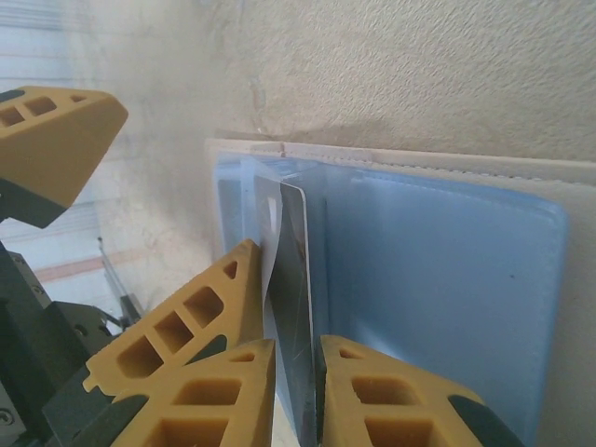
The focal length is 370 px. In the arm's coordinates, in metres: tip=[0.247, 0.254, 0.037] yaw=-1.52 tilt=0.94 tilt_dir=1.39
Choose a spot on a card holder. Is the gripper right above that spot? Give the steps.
Card holder: pixel (438, 270)
Going straight down, the gripper lands at: (367, 322)
Offset right in the image ≈ 0.022 m
Offset up in the image ≈ 0.025 m
Image right, in the arm's axes = (cos(yaw), sin(yaw)) = (cos(-1.52), sin(-1.52)) = (0.051, -0.999)
Image up, in the arm's axes = (-sin(yaw), cos(yaw)) = (0.999, 0.051)
Move = offset right × image right + offset up × image up = 0.022 × (0.051, -0.999) + 0.025 × (0.999, 0.051) = (0.026, -0.021) m
Target = tip + move = (0.247, 0.254) + (0.026, -0.021) = (0.273, 0.233) m
Length of the move = √(0.026² + (-0.021)²) = 0.033 m
Lined up (within 0.02 m)? 0.033 ≥ 0.02, so no
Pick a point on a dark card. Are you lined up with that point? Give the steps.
Dark card: pixel (296, 270)
Going straight down, the gripper lands at: (367, 322)
Offset right in the image ≈ -0.018 m
Offset up in the image ≈ 0.013 m
Image right, in the arm's axes = (cos(yaw), sin(yaw)) = (cos(-1.52), sin(-1.52)) = (0.051, -0.999)
Image up, in the arm's axes = (-sin(yaw), cos(yaw)) = (0.999, 0.051)
Move = offset right × image right + offset up × image up = -0.018 × (0.051, -0.999) + 0.013 × (0.999, 0.051) = (0.012, 0.019) m
Target = tip + move = (0.247, 0.254) + (0.012, 0.019) = (0.259, 0.273) m
Length of the move = √(0.012² + 0.019²) = 0.022 m
Lined up (within 0.02 m)? 0.022 ≥ 0.02, so no
